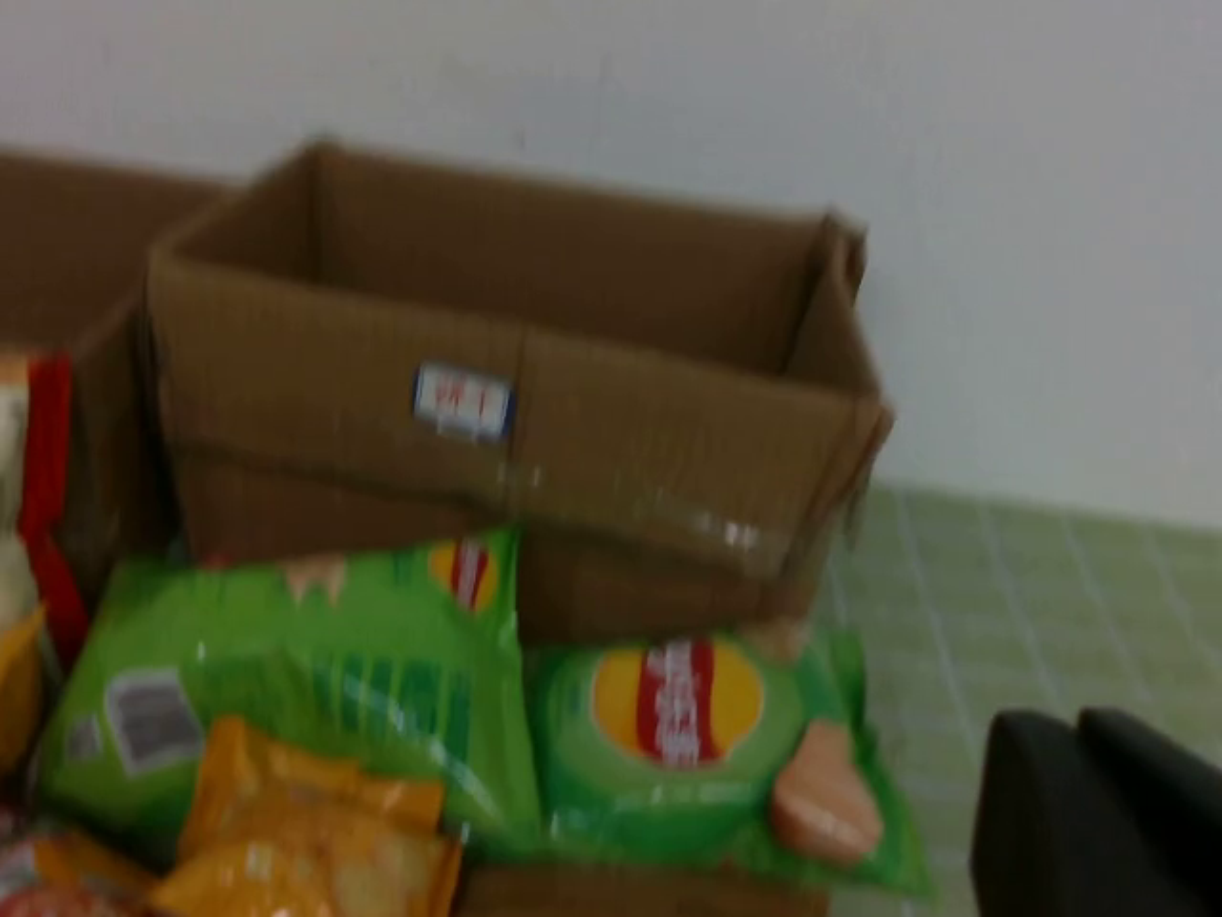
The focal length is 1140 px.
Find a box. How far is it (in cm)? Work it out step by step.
Pixel: (409, 352)
Edge pixels: (158, 351), (874, 456)
Span in the image = sqrt((874 - 158)^2 + (456 - 351)^2) = 724 px
Physical span: about 28.0 cm
Distance from the camera = focal length * physical span / span in the image = 1140 * 28.0 / 724 = 44.1 cm
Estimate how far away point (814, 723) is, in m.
0.419
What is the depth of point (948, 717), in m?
0.541
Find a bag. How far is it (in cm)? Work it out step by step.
Pixel: (718, 749)
Edge pixels: (539, 763), (879, 763)
Span in the image = 879 - 539 = 340 px
Physical span: about 12.4 cm
Distance from the camera = focal length * physical span / span in the image = 1140 * 12.4 / 340 = 41.6 cm
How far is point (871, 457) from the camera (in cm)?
42.7
